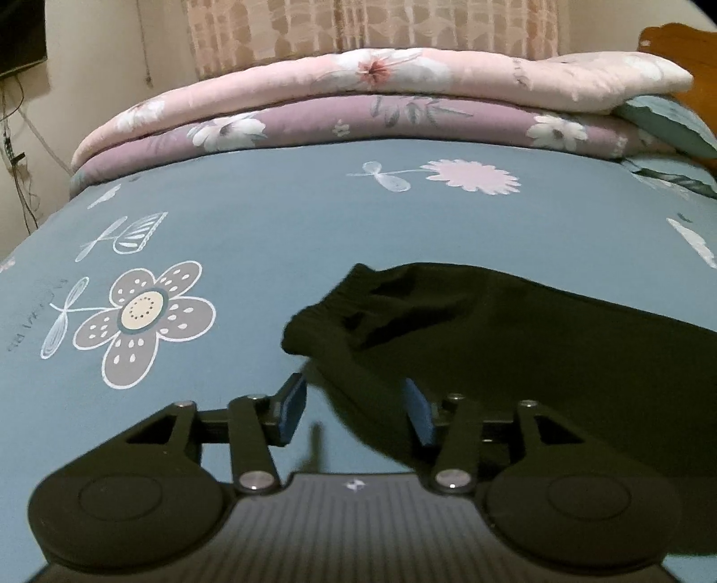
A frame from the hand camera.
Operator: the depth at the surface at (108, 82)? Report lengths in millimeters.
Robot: 1250 millimeters
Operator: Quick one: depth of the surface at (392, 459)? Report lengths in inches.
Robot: 6.4 inches
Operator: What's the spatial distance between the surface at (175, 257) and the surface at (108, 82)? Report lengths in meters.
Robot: 1.967 meters
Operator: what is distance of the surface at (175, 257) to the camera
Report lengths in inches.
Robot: 13.8 inches
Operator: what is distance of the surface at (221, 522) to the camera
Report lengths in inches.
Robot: 1.8 inches
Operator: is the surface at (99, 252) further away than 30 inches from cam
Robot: No
